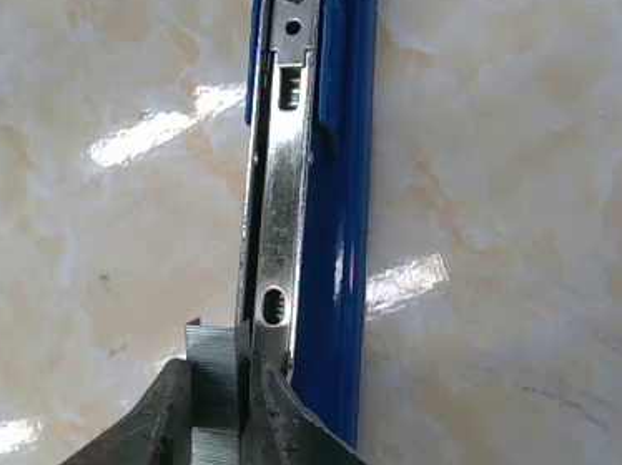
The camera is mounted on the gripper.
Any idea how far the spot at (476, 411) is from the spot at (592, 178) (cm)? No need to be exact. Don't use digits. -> Seven centimetres.
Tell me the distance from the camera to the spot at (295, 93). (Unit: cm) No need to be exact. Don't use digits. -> Seventeen centimetres.
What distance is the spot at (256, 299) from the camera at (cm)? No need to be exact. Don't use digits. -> Sixteen centimetres.
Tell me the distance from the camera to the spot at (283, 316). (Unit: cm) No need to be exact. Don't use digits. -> Sixteen centimetres.
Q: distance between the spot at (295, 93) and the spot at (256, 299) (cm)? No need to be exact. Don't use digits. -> Five centimetres.
